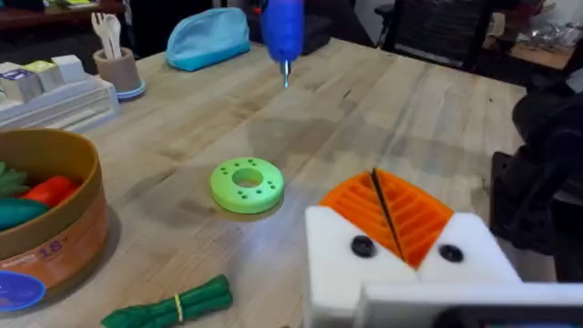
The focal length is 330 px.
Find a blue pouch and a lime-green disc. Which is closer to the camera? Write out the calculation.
Blue pouch: pixel (209, 36), depth ≈ 69.7 cm
Lime-green disc: pixel (246, 178), depth ≈ 42.0 cm
Comparison: 42.0 < 69.7
Closer to the camera: lime-green disc
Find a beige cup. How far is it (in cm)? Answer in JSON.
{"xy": [118, 69], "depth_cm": 52.6}
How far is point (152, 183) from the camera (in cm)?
40.7
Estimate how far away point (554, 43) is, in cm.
156.0
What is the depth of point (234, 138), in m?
0.504
